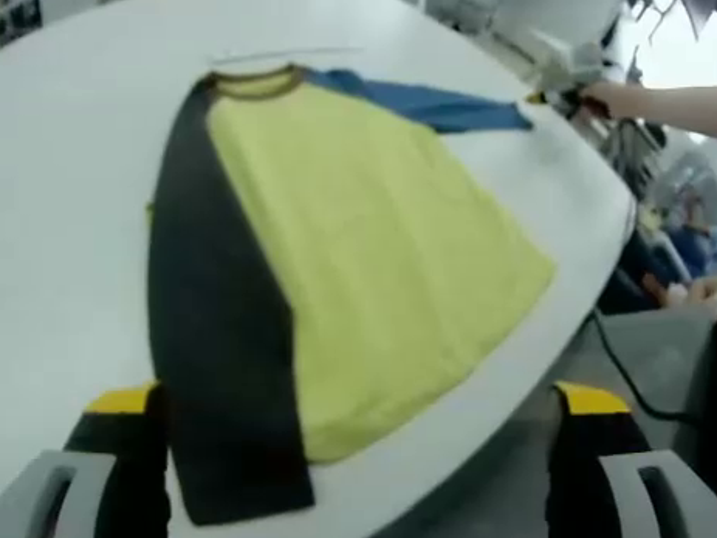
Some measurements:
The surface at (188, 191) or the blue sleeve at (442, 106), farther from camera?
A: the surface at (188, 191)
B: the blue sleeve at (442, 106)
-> B
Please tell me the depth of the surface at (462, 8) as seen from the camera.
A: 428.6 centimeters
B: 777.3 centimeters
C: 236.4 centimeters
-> C
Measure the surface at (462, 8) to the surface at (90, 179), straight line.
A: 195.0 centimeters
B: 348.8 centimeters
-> B
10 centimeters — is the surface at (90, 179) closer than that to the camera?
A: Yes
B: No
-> B
